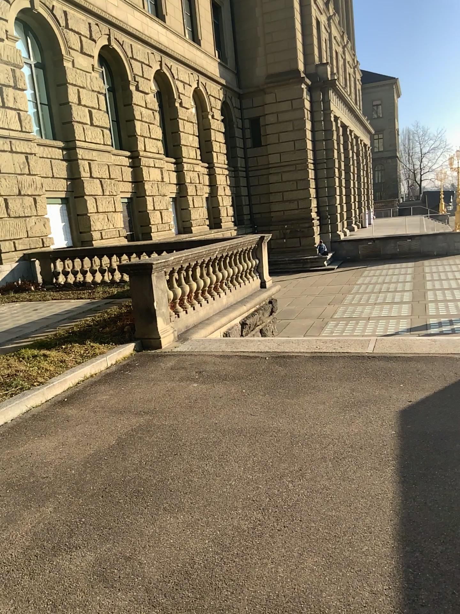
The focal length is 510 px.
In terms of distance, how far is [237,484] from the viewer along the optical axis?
2902 millimetres

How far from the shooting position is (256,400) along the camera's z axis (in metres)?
4.21

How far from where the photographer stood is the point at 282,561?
2.23 metres

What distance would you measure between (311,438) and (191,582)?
4.85ft

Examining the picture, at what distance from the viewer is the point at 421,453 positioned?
120 inches

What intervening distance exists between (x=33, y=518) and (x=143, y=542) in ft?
2.28

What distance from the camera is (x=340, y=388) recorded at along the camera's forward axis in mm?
4266

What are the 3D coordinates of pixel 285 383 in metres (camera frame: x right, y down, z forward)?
(0.50, 0.74, 4.53)

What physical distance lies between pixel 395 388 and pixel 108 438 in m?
2.29

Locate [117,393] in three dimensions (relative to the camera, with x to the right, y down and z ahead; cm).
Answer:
(-106, 88, 482)

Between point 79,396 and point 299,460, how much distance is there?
2613 millimetres

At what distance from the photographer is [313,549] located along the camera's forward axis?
229cm

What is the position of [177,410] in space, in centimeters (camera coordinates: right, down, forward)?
(-42, 90, 416)

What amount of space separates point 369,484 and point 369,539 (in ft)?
1.57

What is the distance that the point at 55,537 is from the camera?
254 centimetres

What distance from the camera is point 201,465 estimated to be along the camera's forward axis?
3170mm

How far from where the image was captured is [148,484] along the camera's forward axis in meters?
2.98
